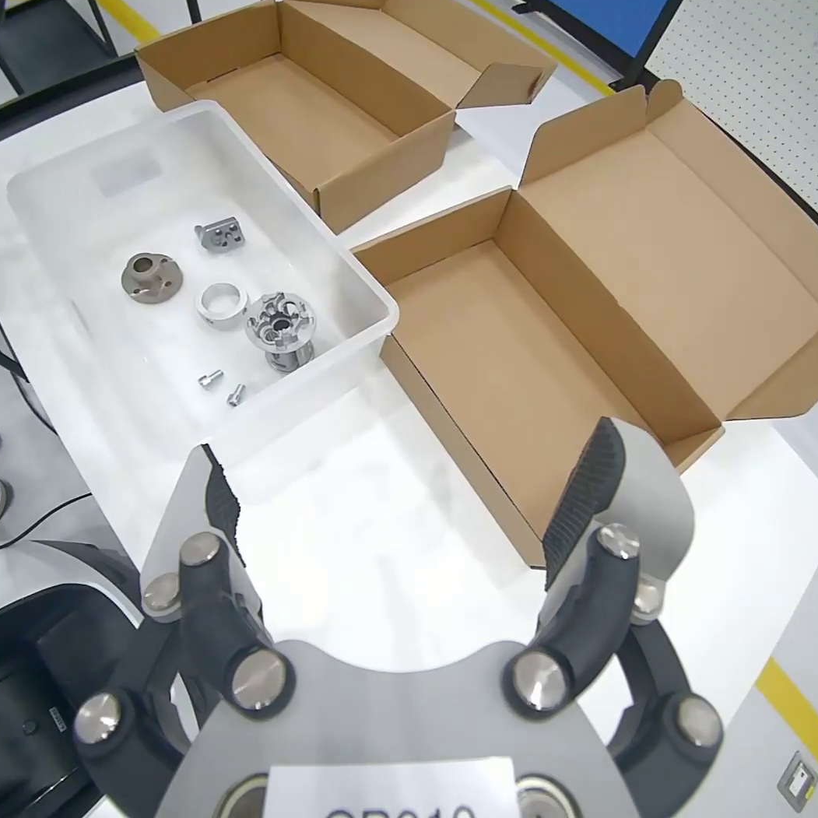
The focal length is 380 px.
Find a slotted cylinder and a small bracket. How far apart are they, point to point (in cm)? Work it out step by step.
Slotted cylinder: at (282, 328), depth ≈ 31.2 cm
Small bracket: at (221, 233), depth ≈ 37.7 cm
Gap across the image ≈ 14.4 cm
Depth gap = 37.7 - 31.2 = 6.5 cm
Total distance = sqrt(gap across the image^2 + depth gap^2) = sqrt(14.4^2 + 6.5^2) = 15.8 cm
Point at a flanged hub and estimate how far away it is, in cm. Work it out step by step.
Location: (152, 281)
Edges: (121, 279), (183, 279)
Size in the image = 183 - 121 = 62 px
Real size ≈ 5.6 cm
Distance = focal length * real size / size in the image = 380 * 5.6 / 62 = 34.3 cm
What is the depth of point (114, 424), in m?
0.315
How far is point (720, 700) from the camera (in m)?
0.302
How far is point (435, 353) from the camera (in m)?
0.378
